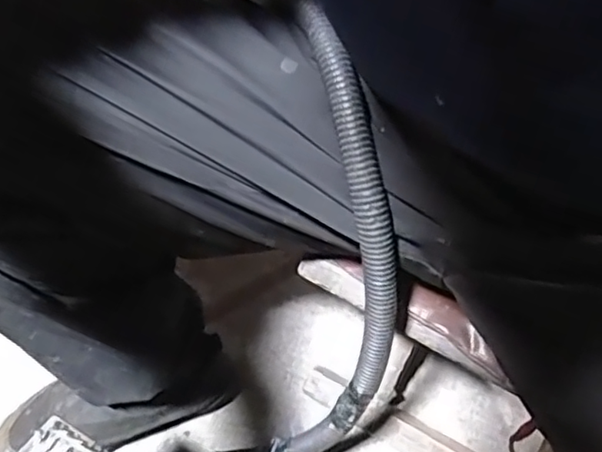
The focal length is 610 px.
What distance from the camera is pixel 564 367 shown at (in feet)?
0.936

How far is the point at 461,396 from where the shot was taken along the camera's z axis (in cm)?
64.6

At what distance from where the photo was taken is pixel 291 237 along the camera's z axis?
1.409 ft

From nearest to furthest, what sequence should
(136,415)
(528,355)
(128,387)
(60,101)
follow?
(528,355) < (60,101) < (128,387) < (136,415)

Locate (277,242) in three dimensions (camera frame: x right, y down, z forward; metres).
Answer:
(-0.016, 0.013, 0.442)

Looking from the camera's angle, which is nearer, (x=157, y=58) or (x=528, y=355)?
(x=528, y=355)

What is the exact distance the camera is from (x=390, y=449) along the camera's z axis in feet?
1.970

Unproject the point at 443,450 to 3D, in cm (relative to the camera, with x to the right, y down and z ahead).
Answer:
(13.9, 21.9, 57.5)

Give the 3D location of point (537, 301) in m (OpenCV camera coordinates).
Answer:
(0.123, 0.040, 0.306)

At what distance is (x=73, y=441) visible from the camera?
0.414 meters

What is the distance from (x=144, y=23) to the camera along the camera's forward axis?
356 millimetres

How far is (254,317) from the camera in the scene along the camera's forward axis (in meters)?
0.719

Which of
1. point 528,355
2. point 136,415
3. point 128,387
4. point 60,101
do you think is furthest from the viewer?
point 136,415

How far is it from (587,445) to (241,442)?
1.401ft

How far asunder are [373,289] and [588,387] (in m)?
0.149

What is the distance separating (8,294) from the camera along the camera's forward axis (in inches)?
16.00

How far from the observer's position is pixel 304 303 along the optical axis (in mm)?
732

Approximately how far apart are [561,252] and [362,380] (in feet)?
0.645

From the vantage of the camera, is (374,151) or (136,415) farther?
(136,415)

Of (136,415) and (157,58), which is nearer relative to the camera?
(157,58)

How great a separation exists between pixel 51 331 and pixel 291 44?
10.95 inches

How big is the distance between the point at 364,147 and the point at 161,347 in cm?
26.4
